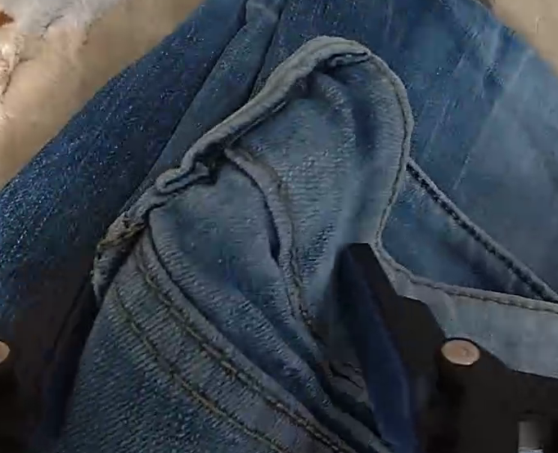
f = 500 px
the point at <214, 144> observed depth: 0.118 m
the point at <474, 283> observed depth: 0.152 m
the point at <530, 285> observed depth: 0.155 m
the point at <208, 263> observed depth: 0.110 m
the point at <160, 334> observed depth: 0.106 m
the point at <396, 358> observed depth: 0.087 m
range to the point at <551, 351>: 0.135 m
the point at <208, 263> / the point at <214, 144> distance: 0.029 m
